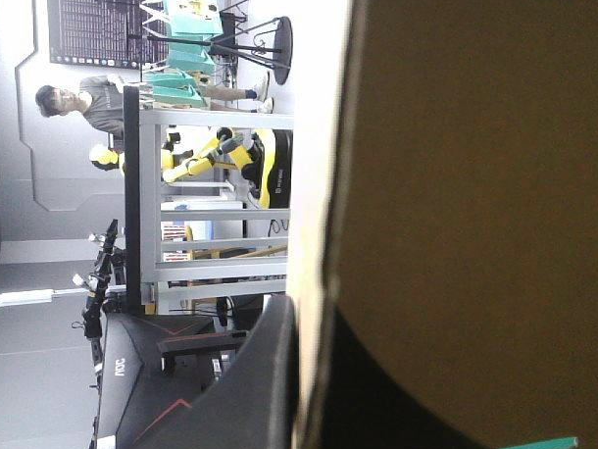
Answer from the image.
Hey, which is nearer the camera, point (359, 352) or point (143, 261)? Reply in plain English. Point (359, 352) is closest.
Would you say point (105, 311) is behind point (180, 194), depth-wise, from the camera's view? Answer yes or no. No.
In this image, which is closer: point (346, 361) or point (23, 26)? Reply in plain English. Point (346, 361), by the look of it.
